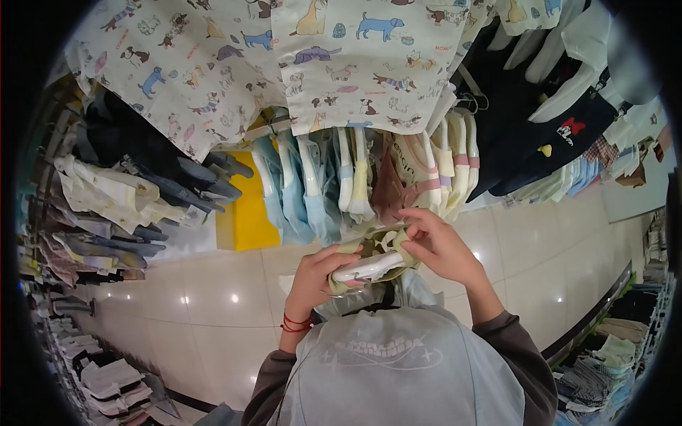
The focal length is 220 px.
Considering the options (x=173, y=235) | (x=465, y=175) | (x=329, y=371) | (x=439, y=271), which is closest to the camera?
(x=329, y=371)

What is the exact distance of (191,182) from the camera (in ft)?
1.625

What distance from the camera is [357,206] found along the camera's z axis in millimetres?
480

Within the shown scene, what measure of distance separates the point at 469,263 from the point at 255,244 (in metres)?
1.319

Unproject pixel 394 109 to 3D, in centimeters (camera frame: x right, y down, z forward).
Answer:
(5.0, -12.3, 21.2)

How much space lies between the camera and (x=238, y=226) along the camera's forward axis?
1279 mm

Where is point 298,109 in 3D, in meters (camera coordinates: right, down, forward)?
(-0.052, -0.119, 0.203)

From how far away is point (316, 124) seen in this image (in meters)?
0.233

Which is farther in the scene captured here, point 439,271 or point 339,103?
point 439,271

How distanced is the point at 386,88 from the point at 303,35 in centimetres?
10.0

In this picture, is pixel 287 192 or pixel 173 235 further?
pixel 173 235

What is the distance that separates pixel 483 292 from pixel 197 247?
1.393 m

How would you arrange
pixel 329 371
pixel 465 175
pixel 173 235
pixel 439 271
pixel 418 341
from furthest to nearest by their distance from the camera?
1. pixel 173 235
2. pixel 465 175
3. pixel 439 271
4. pixel 418 341
5. pixel 329 371

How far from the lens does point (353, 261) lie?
1.010ft

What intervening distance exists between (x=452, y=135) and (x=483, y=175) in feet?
0.454

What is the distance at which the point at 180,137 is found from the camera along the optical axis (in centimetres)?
16.9

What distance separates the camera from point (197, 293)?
1.295 metres

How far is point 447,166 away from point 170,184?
679mm

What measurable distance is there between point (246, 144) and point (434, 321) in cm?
47.4

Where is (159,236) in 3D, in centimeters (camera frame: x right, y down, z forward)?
(-94.3, 7.1, 78.2)

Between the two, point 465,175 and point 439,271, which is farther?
point 465,175

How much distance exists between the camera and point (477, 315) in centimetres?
28.7

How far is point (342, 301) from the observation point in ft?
1.398
